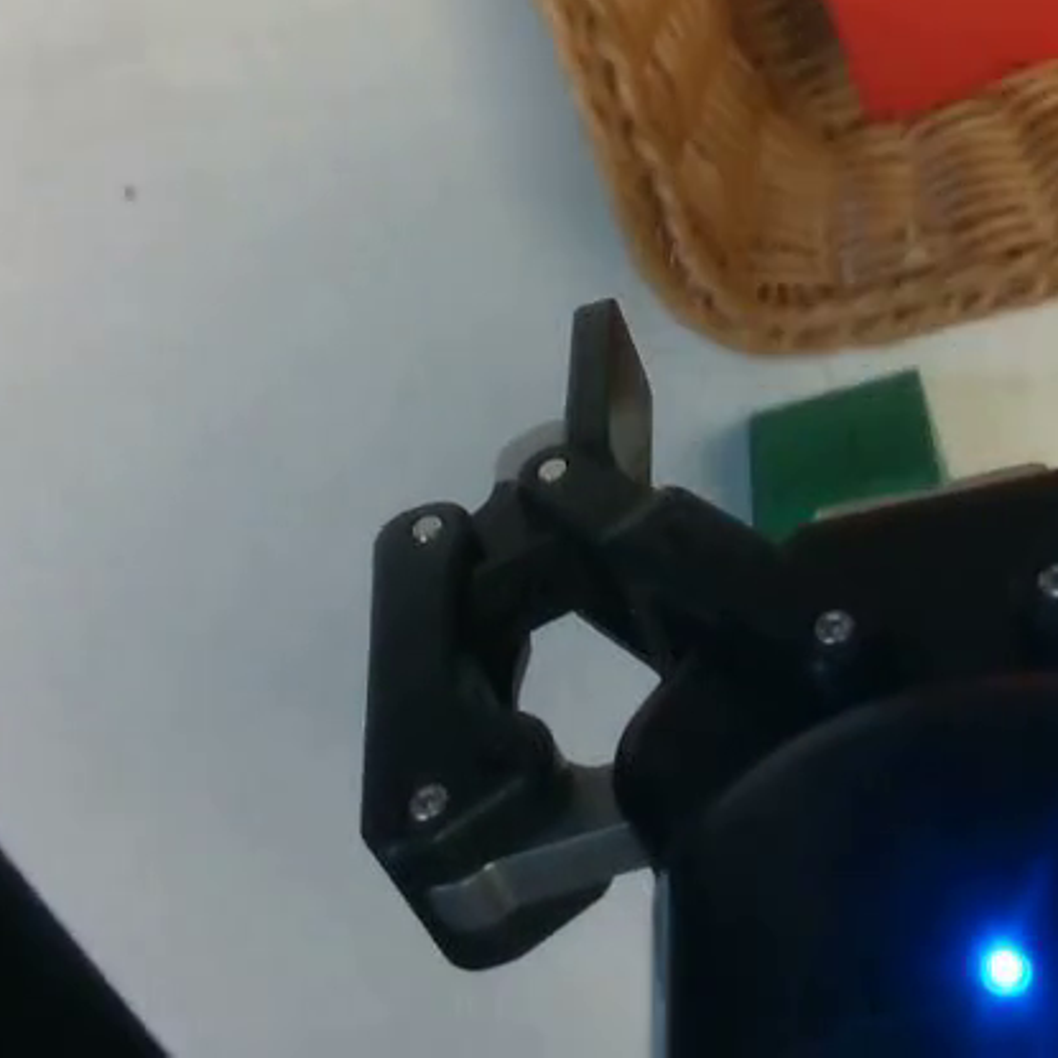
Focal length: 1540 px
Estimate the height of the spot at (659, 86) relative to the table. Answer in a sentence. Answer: Measured up from the table, the spot at (659, 86) is at 6 centimeters.
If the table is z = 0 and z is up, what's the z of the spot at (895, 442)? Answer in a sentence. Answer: Relative to the table, the height of the spot at (895, 442) is 3 centimeters.
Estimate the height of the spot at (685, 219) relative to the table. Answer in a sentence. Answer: The spot at (685, 219) is 7 centimeters above the table.
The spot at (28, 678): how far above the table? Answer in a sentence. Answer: Relative to the table, the height of the spot at (28, 678) is 0 centimeters.
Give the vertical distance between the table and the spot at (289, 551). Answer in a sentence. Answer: The spot at (289, 551) is 0 centimeters above the table.
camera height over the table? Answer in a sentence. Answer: The lens's height over the table is 36 centimeters.
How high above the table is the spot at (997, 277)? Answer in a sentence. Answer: Measured up from the table, the spot at (997, 277) is at 7 centimeters.
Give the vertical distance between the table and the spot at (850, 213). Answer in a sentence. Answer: Relative to the table, the height of the spot at (850, 213) is 4 centimeters.
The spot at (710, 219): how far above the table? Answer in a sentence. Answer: The spot at (710, 219) is 6 centimeters above the table.
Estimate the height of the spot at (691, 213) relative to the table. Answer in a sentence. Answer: The spot at (691, 213) is 6 centimeters above the table.
